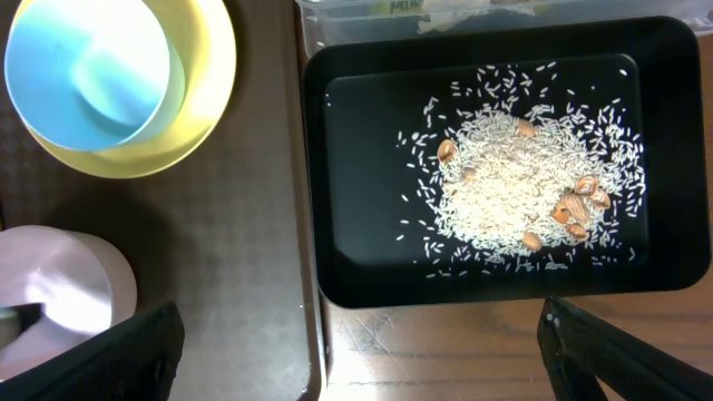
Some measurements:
**For this image, determine the depth of the point at (630,274).
(A) 27.7 centimetres
(B) 55.0 centimetres
(C) 39.0 centimetres**
(A)

**Does the gap between the lens and the point at (48,319) exceed 50 centimetres?
(A) Yes
(B) No**
(B)

**Given 10 centimetres, is the point at (446,357) nearer the camera than that?
(A) No
(B) Yes**
(A)

